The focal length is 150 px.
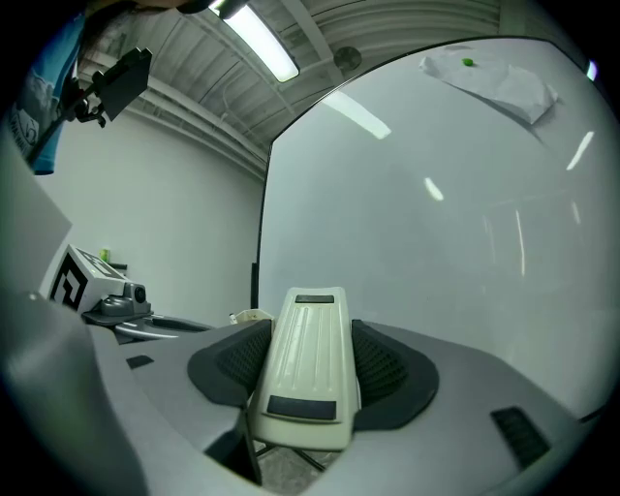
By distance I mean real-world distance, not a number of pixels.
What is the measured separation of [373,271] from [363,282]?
2.6 cm

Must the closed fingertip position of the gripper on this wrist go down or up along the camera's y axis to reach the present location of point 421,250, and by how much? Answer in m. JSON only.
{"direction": "up", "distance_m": 0.050}

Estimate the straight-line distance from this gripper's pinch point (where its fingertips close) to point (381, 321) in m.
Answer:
0.174

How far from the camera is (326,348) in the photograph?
77 mm

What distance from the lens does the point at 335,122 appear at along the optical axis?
336 millimetres

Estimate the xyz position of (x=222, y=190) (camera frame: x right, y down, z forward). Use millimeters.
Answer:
(-1186, -787, 1733)

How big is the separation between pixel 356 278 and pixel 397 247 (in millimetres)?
90

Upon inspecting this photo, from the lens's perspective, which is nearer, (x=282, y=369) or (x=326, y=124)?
(x=282, y=369)

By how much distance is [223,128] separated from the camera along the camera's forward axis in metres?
1.196

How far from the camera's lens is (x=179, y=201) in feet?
4.161

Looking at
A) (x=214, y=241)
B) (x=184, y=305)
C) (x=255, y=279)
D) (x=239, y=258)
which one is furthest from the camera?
(x=239, y=258)

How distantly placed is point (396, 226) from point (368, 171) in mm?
125

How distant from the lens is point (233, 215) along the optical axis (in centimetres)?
189.7

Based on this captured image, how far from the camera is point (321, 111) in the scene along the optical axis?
15.30 inches

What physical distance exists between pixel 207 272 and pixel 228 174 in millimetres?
1360

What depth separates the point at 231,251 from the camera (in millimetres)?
1839

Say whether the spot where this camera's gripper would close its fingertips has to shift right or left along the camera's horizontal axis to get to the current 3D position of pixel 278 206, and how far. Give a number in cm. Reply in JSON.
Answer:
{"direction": "left", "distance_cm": 9.8}

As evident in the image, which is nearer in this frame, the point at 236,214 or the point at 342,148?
the point at 342,148

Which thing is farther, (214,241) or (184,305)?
(214,241)

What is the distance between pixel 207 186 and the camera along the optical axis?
5.089 feet

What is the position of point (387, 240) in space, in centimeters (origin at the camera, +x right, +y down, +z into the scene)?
(12.6, -1.3, 22.4)

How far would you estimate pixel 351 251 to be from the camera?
26.9 cm

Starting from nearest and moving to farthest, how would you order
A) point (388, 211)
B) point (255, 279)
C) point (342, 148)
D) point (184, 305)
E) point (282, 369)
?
point (282, 369), point (388, 211), point (342, 148), point (255, 279), point (184, 305)

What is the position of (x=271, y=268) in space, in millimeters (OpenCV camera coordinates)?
(-122, 64, 454)

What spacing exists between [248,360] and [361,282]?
219mm

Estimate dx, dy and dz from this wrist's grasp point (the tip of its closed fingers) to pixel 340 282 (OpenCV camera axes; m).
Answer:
(0.065, 0.012, 0.169)

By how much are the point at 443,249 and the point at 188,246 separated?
1946mm
